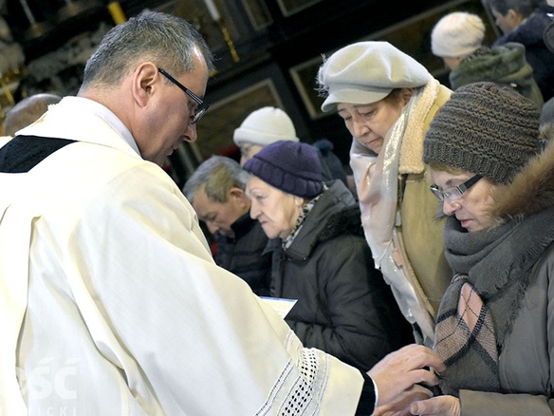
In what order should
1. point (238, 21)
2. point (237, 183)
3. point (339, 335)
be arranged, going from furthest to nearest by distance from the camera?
point (238, 21) → point (237, 183) → point (339, 335)

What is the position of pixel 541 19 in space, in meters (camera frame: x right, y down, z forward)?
(1.43, -1.02, 4.34)

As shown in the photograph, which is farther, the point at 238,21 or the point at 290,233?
the point at 238,21

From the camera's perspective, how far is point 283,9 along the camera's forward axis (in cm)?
695

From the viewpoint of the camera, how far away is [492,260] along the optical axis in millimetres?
2276

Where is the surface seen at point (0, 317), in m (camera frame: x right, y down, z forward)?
(-0.70, 0.28, 2.05)

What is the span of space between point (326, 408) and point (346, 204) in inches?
58.2

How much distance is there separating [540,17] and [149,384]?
3248mm

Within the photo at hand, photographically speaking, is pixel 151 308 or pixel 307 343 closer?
pixel 151 308

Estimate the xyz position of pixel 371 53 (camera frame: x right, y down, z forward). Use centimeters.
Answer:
(36, -59, 306)

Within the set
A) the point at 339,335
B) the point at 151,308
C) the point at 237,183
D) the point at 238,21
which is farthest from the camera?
the point at 238,21

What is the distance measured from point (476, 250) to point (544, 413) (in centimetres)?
49

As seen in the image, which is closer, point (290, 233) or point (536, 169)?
point (536, 169)

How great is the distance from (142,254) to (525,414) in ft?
3.62

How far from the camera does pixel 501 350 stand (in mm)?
2289

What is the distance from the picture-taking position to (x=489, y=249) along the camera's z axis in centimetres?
231

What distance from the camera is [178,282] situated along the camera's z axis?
202 centimetres

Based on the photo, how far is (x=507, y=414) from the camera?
2170mm

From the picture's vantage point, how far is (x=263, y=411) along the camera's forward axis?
2016mm

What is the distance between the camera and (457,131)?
7.64 ft

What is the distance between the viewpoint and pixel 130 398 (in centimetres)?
201

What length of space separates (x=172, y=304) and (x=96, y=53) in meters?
0.91

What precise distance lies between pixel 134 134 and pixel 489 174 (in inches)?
41.8
